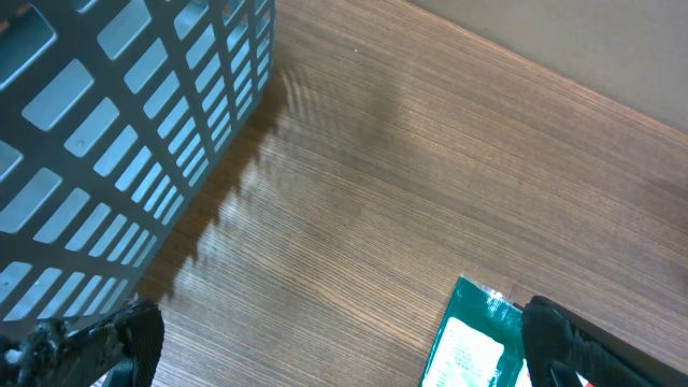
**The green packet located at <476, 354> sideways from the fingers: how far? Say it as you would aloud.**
eleven centimetres right

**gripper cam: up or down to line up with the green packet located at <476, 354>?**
down

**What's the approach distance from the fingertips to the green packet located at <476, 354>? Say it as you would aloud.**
fourteen centimetres

